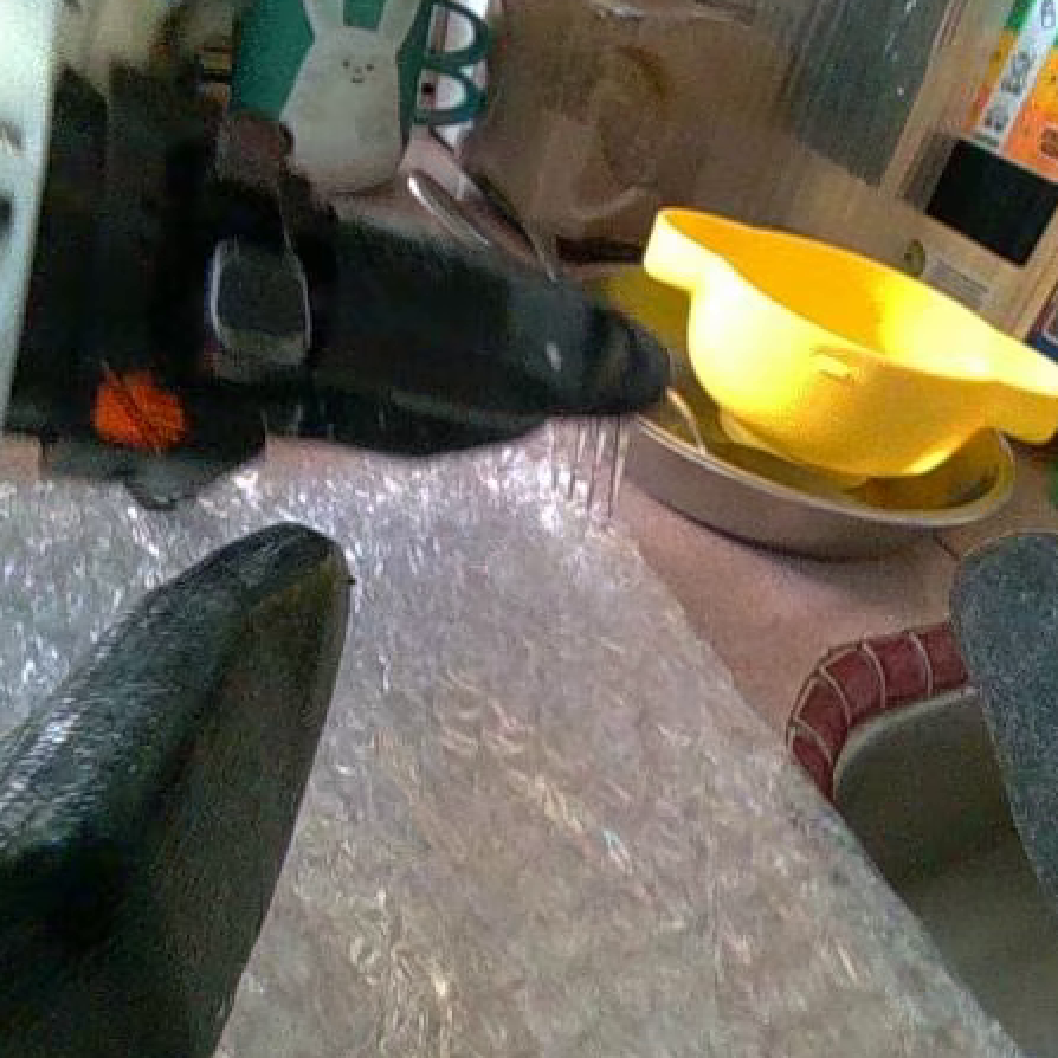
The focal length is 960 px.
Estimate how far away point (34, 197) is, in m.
0.104
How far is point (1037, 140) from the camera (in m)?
0.359
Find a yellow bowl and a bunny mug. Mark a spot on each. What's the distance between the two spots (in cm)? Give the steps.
Yellow bowl: pixel (848, 370), depth ≈ 26.9 cm
Bunny mug: pixel (332, 50), depth ≈ 37.8 cm
Offset across the image ≈ 22.6 cm
Depth offset = 37.8 - 26.9 = 10.9 cm
Total distance = sqrt(offset across the image^2 + depth offset^2) = sqrt(22.6^2 + 10.9^2) = 25.1 cm
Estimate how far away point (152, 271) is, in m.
0.121
